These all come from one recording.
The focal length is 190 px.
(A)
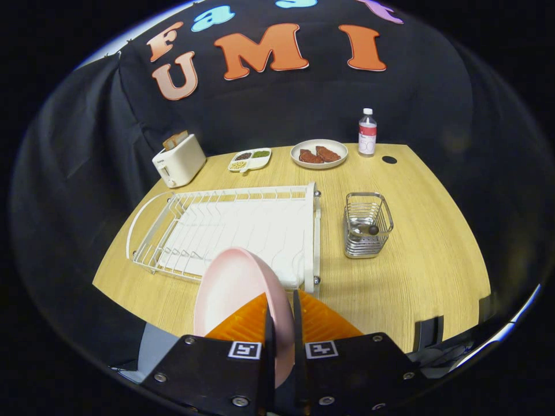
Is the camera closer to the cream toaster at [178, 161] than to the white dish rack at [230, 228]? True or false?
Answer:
false
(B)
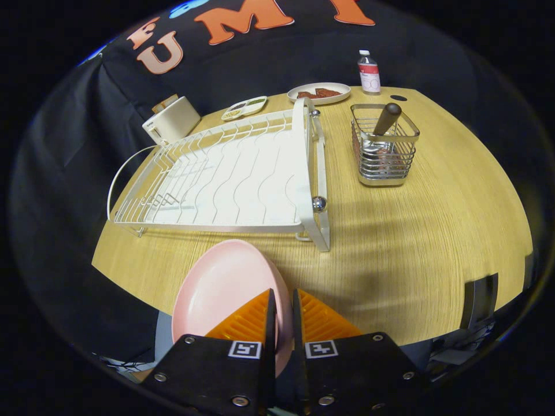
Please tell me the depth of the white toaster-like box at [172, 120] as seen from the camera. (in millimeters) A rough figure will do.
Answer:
478
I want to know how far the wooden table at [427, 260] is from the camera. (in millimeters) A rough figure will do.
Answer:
150
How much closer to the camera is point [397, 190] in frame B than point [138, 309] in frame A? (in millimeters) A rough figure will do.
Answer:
82
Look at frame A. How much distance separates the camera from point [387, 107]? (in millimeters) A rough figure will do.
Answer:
536
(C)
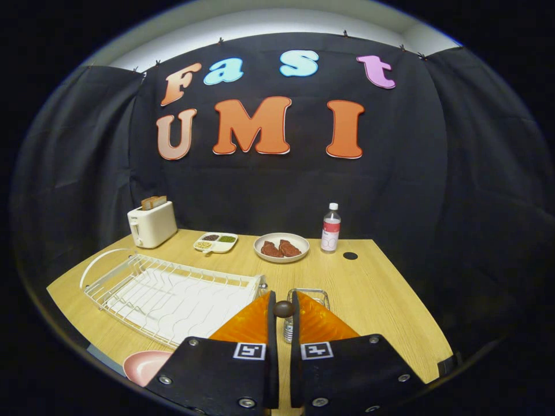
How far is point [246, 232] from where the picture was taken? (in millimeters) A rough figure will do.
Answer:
856
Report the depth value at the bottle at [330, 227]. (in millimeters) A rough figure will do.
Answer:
586
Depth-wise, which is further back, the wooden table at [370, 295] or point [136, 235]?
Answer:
point [136, 235]
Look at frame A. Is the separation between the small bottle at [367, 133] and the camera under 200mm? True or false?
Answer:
false
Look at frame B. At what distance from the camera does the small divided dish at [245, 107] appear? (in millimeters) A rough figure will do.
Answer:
521
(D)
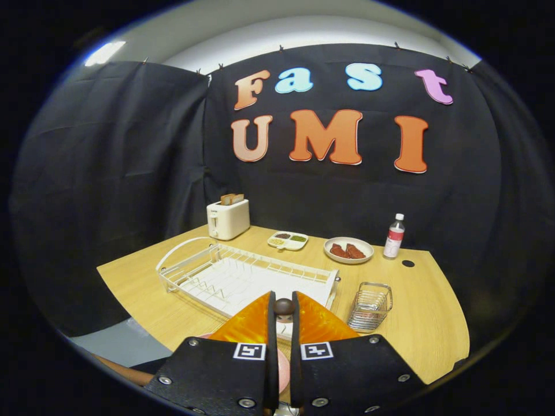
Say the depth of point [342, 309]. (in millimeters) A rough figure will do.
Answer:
350
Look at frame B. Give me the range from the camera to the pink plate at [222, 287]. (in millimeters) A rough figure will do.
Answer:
198
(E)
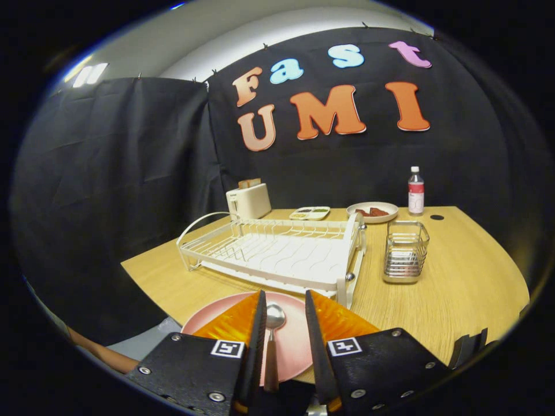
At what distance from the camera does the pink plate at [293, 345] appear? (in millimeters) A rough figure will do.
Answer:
173
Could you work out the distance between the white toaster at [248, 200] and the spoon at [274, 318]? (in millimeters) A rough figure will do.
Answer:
564
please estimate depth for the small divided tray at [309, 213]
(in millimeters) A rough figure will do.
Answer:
722
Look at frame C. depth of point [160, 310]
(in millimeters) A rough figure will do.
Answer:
289
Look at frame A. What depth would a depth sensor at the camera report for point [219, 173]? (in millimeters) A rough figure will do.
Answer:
635
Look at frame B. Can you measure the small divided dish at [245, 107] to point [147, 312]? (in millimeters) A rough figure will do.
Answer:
1425
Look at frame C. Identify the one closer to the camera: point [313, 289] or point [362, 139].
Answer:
point [313, 289]
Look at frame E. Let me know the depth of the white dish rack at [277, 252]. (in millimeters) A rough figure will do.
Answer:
443
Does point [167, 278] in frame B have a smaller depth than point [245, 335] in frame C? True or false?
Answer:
false
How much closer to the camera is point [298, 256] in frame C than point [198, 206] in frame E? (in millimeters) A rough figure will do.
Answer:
563
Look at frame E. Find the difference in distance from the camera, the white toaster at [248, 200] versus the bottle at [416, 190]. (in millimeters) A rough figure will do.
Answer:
229
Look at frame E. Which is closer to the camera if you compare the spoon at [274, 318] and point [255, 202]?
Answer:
spoon at [274, 318]
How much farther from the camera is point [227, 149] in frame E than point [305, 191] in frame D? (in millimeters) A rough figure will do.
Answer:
277
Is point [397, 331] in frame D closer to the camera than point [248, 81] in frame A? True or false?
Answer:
true
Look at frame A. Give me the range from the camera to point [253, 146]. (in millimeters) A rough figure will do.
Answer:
827
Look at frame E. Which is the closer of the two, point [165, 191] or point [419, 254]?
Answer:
point [419, 254]
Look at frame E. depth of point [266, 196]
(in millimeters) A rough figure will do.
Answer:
862
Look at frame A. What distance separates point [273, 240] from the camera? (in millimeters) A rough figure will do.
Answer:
363
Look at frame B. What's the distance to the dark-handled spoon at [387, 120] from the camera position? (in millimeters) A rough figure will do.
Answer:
114
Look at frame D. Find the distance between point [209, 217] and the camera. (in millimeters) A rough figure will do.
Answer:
702
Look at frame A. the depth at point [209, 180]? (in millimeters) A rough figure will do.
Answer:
620
